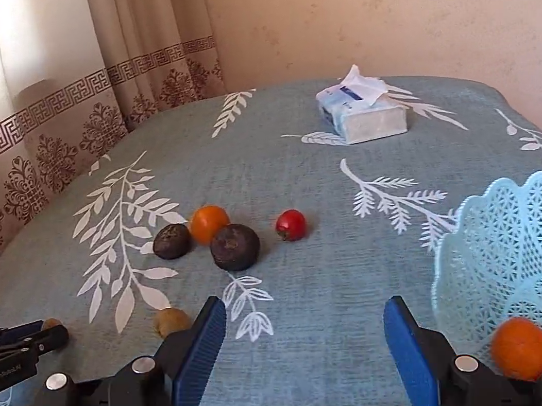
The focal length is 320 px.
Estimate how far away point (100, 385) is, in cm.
6.6
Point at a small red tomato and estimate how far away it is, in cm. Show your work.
Position in the image: (289, 226)
Edge pixels: (291, 209), (291, 241)
Apparent size = 241 - 209 = 32 px
Actual size ≈ 2.8 cm
Depth = focal length · actual size / apparent size = 320 · 2.8 / 32 = 28.0 cm
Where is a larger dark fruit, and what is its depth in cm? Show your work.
Position in the image: (235, 246)
Edge pixels: (210, 247), (259, 247)
Apparent size = 259 - 210 = 49 px
Actual size ≈ 4.2 cm
Depth = focal length · actual size / apparent size = 320 · 4.2 / 49 = 27.4 cm
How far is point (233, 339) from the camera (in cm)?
21.0
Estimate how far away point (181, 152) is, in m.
0.479
